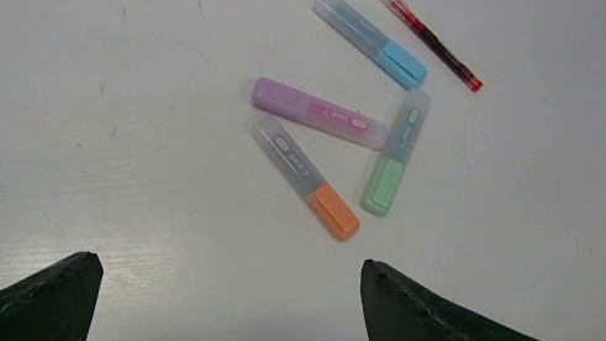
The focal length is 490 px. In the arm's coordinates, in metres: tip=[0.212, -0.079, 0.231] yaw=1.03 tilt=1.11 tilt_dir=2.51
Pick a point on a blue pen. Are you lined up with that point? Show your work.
Blue pen: at (336, 11)
Where the gripper would land if lowered vertically: (186, 299)
Offset right in the picture ≈ 0.120 m
Offset up in the picture ≈ 0.246 m
Picture right, in the arm's axes = (cos(yaw), sin(yaw)) = (cos(1.03), sin(1.03)) = (0.515, 0.857)
Picture up, in the arm's axes = (-sin(yaw), cos(yaw)) = (-0.857, 0.515)
Move = offset right * picture right + offset up * picture up = 0.120 * (0.515, 0.857) + 0.246 * (-0.857, 0.515) = (-0.149, 0.230) m
Goal = tip + move = (0.212, -0.079) + (-0.149, 0.230) = (0.063, 0.151) m
Length of the move = sqrt((-0.149)^2 + 0.230^2) = 0.274 m
Lined up (within 0.02 m)? 0.274 >= 0.02, so no
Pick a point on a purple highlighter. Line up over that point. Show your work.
Purple highlighter: at (273, 96)
Where the gripper would land if lowered vertically: (186, 299)
Offset right in the picture ≈ 0.063 m
Offset up in the picture ≈ 0.161 m
Picture right, in the arm's axes = (cos(yaw), sin(yaw)) = (cos(1.03), sin(1.03)) = (0.515, 0.857)
Picture up, in the arm's axes = (-sin(yaw), cos(yaw)) = (-0.857, 0.515)
Move = offset right * picture right + offset up * picture up = 0.063 * (0.515, 0.857) + 0.161 * (-0.857, 0.515) = (-0.106, 0.137) m
Goal = tip + move = (0.212, -0.079) + (-0.106, 0.137) = (0.106, 0.058) m
Length of the move = sqrt((-0.106)^2 + 0.137^2) = 0.173 m
Lined up already (within 0.02 m)? 0.173 >= 0.02, so no
